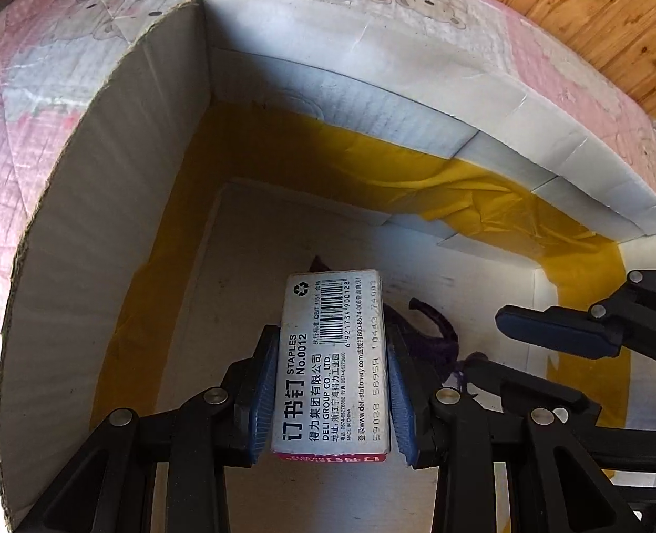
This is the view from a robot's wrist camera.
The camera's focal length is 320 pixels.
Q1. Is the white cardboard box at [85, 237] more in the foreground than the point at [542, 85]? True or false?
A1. True.

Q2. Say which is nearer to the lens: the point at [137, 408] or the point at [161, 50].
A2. point at [161, 50]

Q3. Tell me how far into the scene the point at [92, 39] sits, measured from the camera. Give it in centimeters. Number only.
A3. 16.5

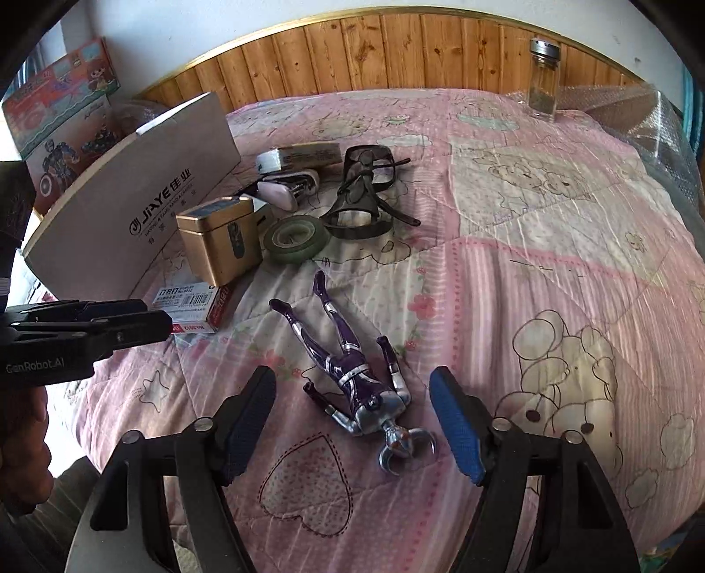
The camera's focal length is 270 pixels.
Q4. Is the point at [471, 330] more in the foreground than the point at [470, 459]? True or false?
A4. False.

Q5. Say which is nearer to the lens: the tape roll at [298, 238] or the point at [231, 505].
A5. point at [231, 505]

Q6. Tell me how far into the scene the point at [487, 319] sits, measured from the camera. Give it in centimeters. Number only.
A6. 14.4

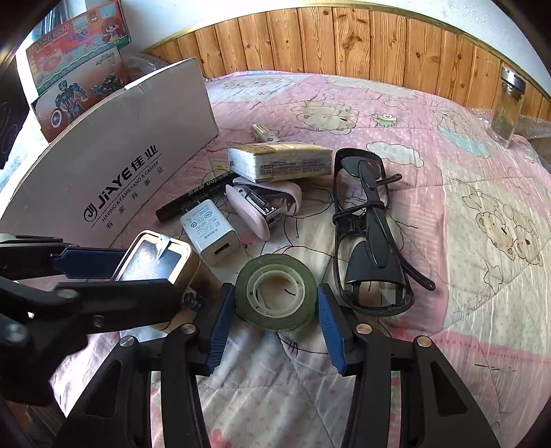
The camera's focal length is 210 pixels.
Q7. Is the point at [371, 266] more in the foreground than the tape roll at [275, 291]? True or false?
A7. True.

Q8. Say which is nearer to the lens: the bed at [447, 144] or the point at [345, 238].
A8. point at [345, 238]

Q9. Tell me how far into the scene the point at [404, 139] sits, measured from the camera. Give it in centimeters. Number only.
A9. 21.9

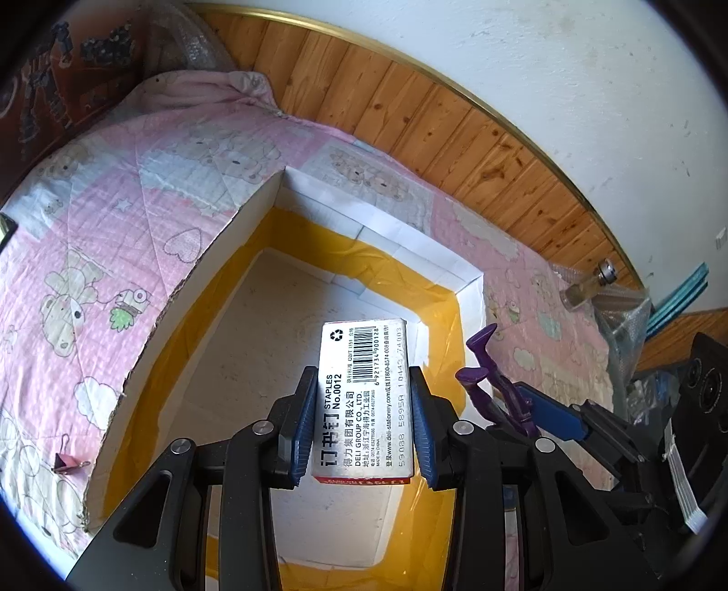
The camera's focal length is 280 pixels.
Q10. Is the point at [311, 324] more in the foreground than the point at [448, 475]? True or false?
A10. False.

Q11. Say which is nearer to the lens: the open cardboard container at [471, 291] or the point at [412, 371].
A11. point at [412, 371]

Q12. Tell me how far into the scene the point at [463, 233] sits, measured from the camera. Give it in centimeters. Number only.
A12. 53.4

